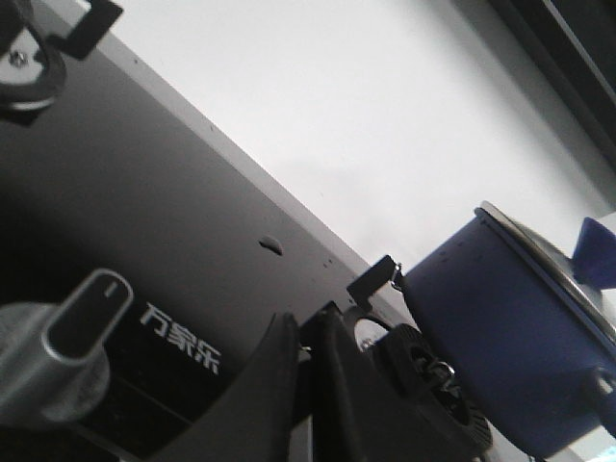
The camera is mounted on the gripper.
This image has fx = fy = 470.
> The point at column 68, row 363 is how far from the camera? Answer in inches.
Around 4.8 inches.
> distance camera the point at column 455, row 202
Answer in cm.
About 60.9 centimetres from the camera.
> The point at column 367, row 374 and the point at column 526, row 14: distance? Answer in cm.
~48.4 centimetres
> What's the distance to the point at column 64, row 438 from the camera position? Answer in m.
Roughly 0.150 metres from the viewpoint.
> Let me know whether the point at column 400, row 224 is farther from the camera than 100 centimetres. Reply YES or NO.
NO
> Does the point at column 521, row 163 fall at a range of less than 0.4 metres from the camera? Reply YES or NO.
NO
